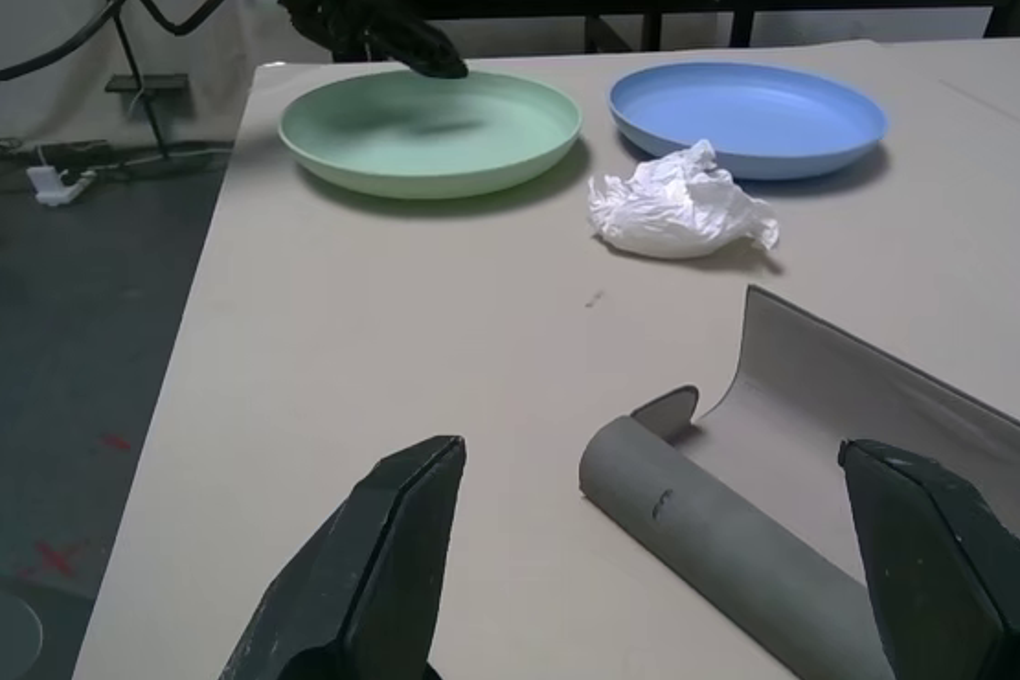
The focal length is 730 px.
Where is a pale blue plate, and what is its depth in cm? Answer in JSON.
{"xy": [776, 124], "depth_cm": 52.7}
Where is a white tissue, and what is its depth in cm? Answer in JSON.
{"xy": [679, 210], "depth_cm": 36.2}
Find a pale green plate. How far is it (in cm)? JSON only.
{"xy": [399, 133], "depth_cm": 49.3}
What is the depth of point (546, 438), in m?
0.270
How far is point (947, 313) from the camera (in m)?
0.351
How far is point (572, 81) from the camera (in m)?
0.596
